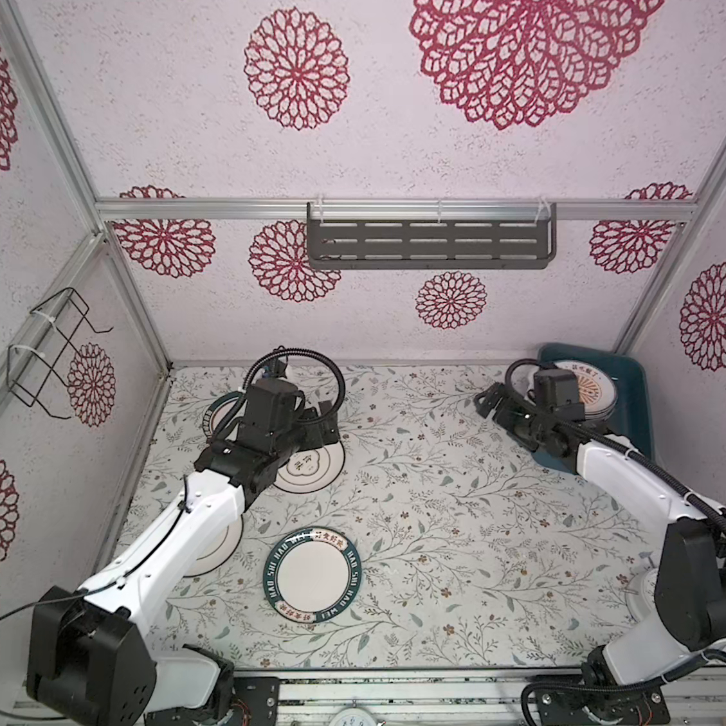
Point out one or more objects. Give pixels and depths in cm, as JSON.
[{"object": "green rim plate", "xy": [311, 561], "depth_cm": 90.7}]
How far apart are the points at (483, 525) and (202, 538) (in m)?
0.611
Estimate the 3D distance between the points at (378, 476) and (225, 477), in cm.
51.8
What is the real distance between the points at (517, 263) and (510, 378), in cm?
31.9
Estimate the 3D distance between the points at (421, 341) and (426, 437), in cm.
28.7
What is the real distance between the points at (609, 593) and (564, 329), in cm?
65.1
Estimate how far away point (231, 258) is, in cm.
105.5
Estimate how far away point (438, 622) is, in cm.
83.6
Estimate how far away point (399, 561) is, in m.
0.908
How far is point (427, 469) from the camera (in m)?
1.044
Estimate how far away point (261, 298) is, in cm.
113.7
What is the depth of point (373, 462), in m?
1.055
